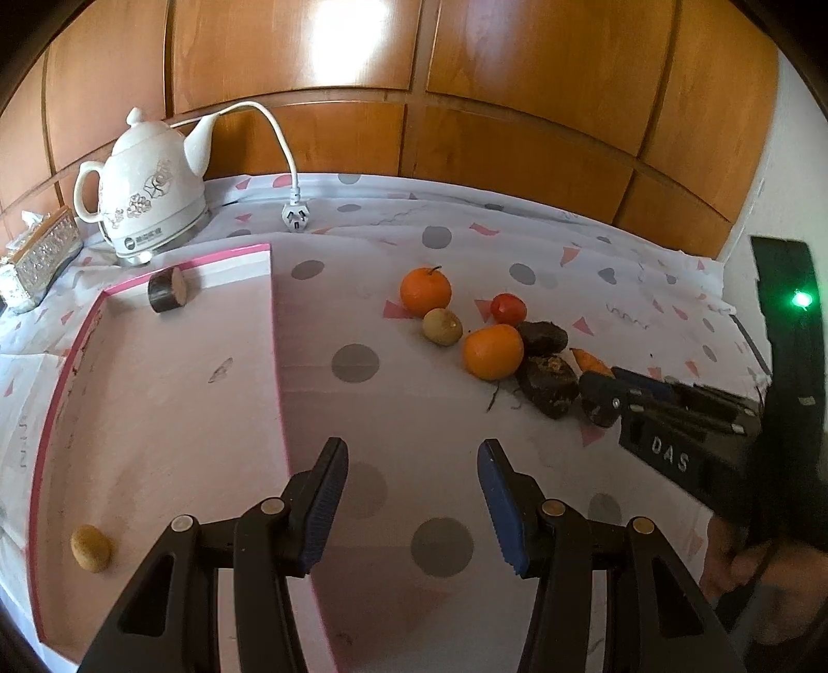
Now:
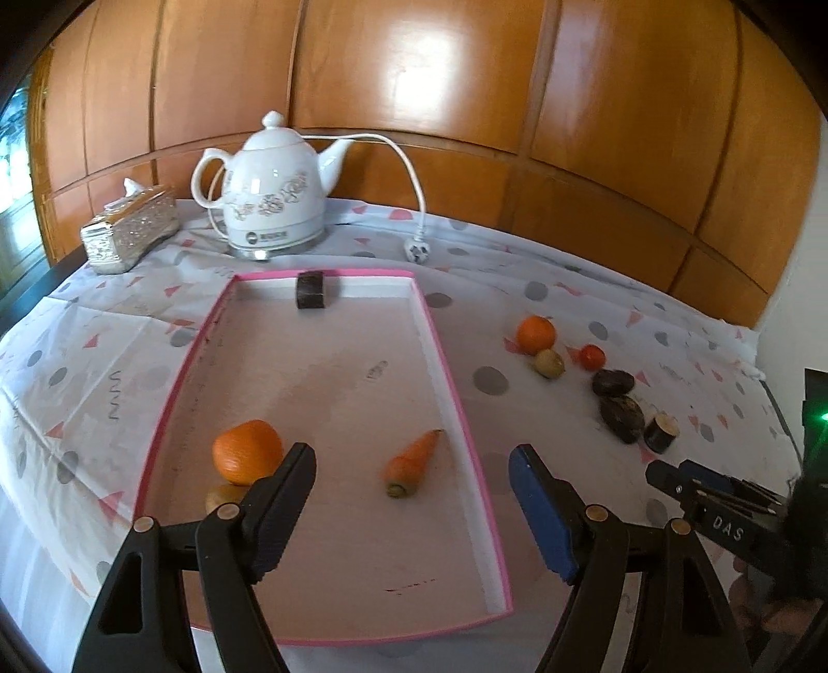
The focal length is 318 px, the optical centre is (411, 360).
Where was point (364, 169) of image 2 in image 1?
[245, 141]
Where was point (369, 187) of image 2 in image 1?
[253, 158]
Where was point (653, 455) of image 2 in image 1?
[600, 432]
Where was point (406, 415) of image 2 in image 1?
[245, 424]
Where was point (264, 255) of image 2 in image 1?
[149, 256]
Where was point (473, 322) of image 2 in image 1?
[347, 288]
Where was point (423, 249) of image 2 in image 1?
[301, 213]
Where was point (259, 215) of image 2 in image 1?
[130, 218]
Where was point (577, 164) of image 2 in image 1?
[484, 91]
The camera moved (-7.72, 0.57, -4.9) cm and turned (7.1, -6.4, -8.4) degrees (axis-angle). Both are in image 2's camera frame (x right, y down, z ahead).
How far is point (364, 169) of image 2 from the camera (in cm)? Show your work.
Match in image 1: (245, 141)
Lens distortion: too large to triangulate
Depth by eye ≈ 43.7 cm
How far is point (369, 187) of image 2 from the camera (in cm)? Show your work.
Match in image 1: (253, 158)
Lens distortion: too large to triangulate
Depth by eye ≈ 45.7 cm
